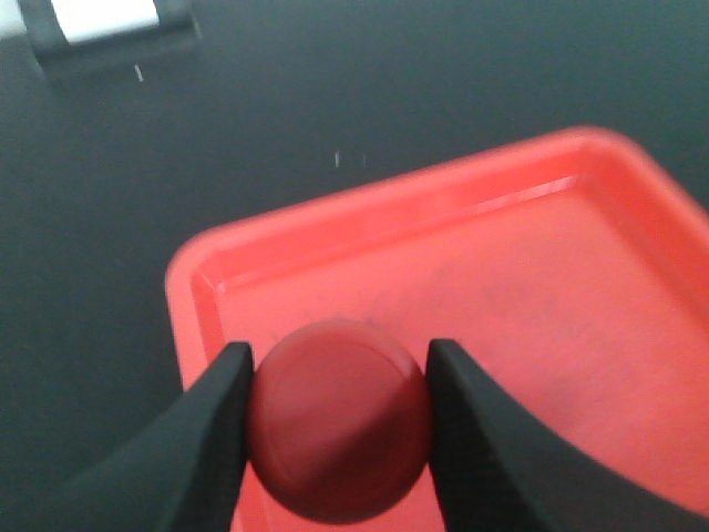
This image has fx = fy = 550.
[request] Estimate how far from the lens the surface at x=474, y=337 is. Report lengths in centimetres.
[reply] 33.4 centimetres
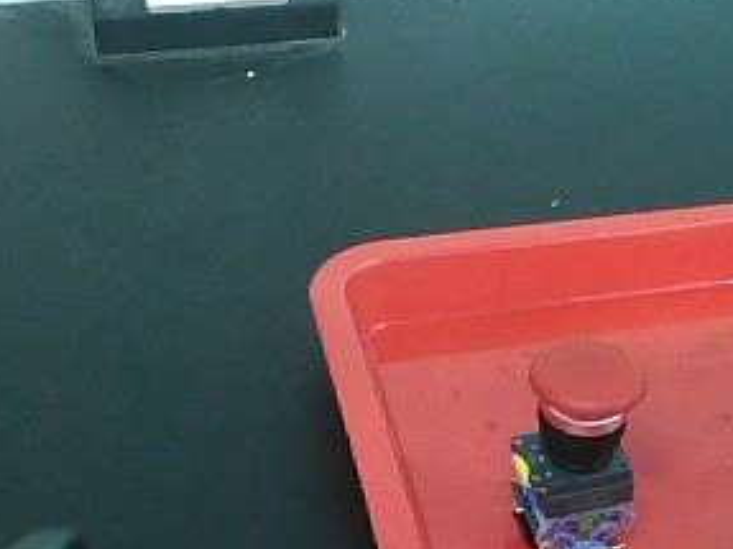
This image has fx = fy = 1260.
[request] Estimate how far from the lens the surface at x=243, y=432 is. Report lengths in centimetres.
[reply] 49.6 centimetres
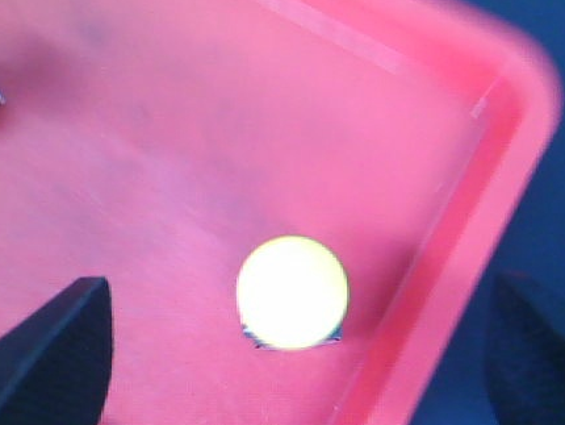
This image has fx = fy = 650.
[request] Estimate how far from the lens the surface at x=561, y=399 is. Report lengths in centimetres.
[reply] 9.3 centimetres
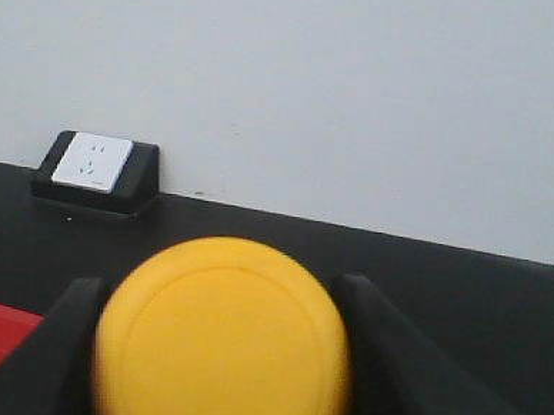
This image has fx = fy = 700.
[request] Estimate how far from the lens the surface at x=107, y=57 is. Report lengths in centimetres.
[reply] 91.5 centimetres
